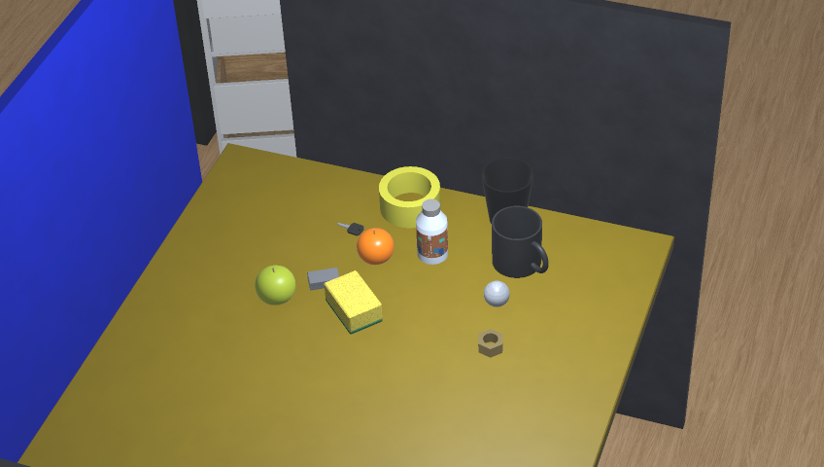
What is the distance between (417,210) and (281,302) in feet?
0.970

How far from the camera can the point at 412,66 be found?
10.528ft

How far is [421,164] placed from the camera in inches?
132.86

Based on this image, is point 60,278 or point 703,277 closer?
point 60,278

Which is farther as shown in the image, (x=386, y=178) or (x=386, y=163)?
(x=386, y=163)

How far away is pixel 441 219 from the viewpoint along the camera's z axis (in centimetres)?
278.7

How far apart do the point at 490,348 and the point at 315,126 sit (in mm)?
899

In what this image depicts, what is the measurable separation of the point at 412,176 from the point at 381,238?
18.2 centimetres

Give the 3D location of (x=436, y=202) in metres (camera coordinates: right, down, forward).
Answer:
(0.041, -0.051, 2.782)

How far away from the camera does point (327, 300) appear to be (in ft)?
9.086

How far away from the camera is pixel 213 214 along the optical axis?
294.6cm

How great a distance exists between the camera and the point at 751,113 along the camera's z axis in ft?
14.430

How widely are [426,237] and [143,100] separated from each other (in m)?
0.544

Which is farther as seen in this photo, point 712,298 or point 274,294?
point 712,298

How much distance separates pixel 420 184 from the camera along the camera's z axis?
2949 millimetres

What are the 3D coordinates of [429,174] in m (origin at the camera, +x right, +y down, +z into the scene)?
(0.031, -0.102, 2.930)

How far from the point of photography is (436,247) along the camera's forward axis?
2.811 meters
